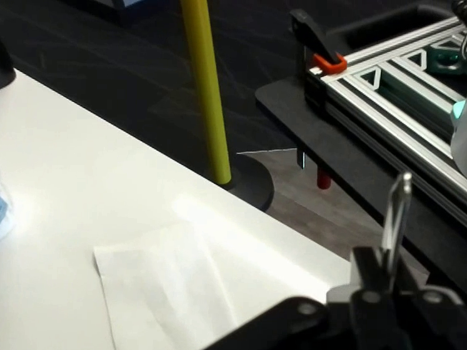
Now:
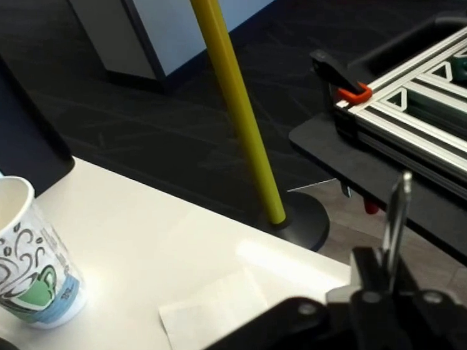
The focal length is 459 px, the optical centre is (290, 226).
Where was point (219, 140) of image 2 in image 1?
[173, 86]
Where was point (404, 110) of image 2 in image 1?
[375, 90]
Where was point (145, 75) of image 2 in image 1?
[102, 1]
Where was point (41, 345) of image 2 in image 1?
out of view
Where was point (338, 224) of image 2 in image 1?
[282, 195]
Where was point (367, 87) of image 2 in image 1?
[343, 58]
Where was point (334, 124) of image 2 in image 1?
[304, 90]
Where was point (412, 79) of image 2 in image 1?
[387, 60]
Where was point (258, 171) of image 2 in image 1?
[211, 126]
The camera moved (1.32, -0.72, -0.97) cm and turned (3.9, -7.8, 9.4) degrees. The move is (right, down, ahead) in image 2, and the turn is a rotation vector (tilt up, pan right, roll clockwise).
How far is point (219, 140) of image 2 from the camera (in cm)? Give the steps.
Same point in image 1: (173, 86)
Lens distortion: small
Corrected for the turn = (173, 86) rotated by (-3.9, 7.8, -9.4) degrees = (221, 138)
Shift in x = 221 − 219 = 2 px, too small to triangulate
Estimated depth ≈ 222.6 cm
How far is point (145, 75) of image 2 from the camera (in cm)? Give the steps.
Same point in image 1: (102, 1)
Lens distortion: small
Corrected for the turn = (102, 1) rotated by (-3.9, 7.8, -9.4) degrees = (147, 74)
Shift in x = 147 − 145 = 2 px, too small to triangulate
Estimated depth ≈ 274.0 cm
